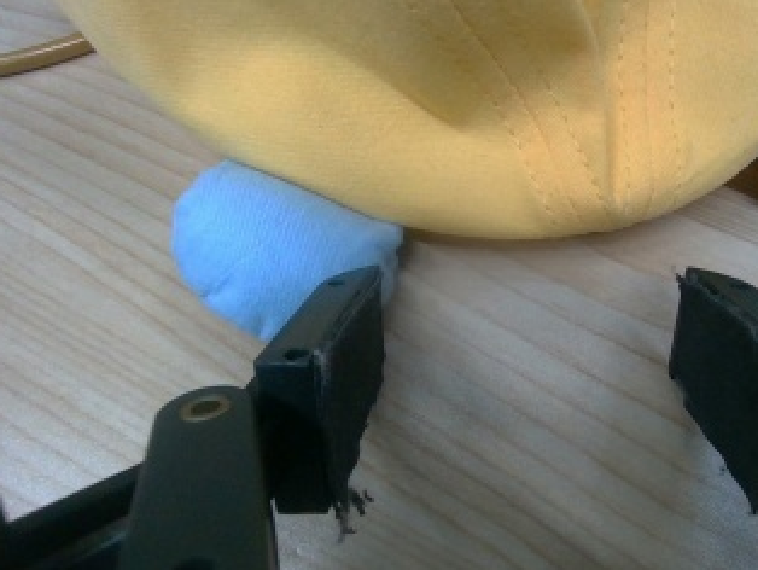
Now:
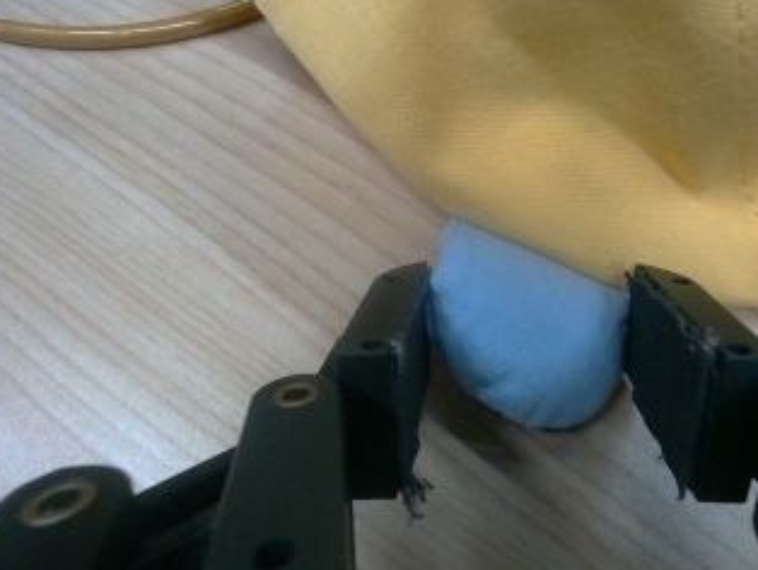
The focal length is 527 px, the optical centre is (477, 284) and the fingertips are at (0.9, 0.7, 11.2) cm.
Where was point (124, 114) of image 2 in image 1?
out of view
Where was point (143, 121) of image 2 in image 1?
[3, 138]
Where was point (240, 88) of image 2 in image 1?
[98, 100]
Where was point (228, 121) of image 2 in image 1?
[84, 130]
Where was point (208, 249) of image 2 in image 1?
[54, 242]
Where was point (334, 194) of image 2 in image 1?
[178, 180]
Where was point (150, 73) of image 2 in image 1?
[15, 97]
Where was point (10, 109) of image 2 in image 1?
out of view
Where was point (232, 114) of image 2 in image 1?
[89, 123]
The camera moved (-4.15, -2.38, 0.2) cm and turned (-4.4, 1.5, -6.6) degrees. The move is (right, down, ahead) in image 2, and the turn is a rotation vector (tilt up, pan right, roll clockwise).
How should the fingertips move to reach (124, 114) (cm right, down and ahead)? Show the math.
Same point in image 1: out of view, so can't triangulate
Estimated depth ≈ 13.3 cm
Right of the camera = (x - centre x) * depth / focal length = (124 - 477) * 13.3 / 527 = -8.9 cm
Down from the camera = (y - centre y) * depth / focal length = (114 - 284) * 13.3 / 527 = -4.3 cm
From the fingertips = (right, down, depth) - fingertips = (-8.9, -4.3, 13.3) - (0.9, 0.7, 11.2) = (-9.8, -5.0, 2.1) cm
Between the fingers? no
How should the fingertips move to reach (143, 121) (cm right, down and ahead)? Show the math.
Same point in image 1: (3, 138)
Lens distortion: small
With the camera's turn undone = (3, 138) rotated by (4.4, -1.5, 6.6) degrees = (-13, 31)
Parallax in x = -13 - 143 = -156 px
Pixels from centre = -13 - 477 = -490 px
Depth = (focal length * move right - pixels from centre * move ahead) / parallax = (527 * (-4.15) - (-490) * 0.2) / (-156) = (-2187.05 - (-98)) / (-156) = -2089.05 / (-156) = 13.4 cm
Right of the camera = (x - centre x) * depth / focal length = (143 - 477) * 13.4 / 527 = -8.5 cm
Down from the camera = (y - centre y) * depth / focal length = (121 - 284) * 13.4 / 527 = -4.1 cm
From the fingertips = (right, down, depth) - fingertips = (-8.5, -4.1, 13.4) - (0.9, 0.7, 11.2) = (-9.4, -4.8, 2.2) cm
Between the fingers? no
